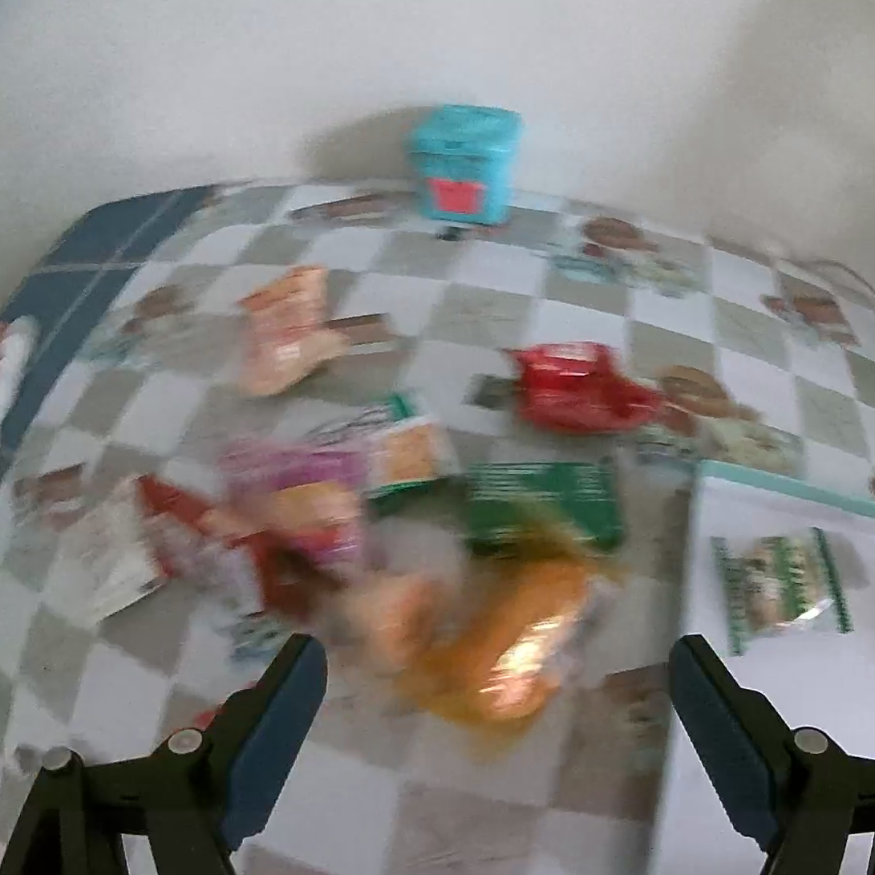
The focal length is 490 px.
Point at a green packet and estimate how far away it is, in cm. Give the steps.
Position in the image: (577, 491)
Edge pixels: (466, 509), (618, 506)
Size in pixels = sqrt((618 - 466)^2 + (509 - 506)^2) = 152 px
Physical size ≈ 7.4 cm
Distance = focal length * physical size / size in pixels = 490 * 7.4 / 152 = 23.9 cm
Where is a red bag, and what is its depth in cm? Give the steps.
Position in the image: (573, 386)
Edge pixels: (585, 342), (590, 431)
Size in pixels = sqrt((590 - 585)^2 + (431 - 342)^2) = 89 px
Physical size ≈ 4.5 cm
Distance = focal length * physical size / size in pixels = 490 * 4.5 / 89 = 24.8 cm
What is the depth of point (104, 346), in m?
0.306
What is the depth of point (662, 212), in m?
0.379
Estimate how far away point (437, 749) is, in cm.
20.8
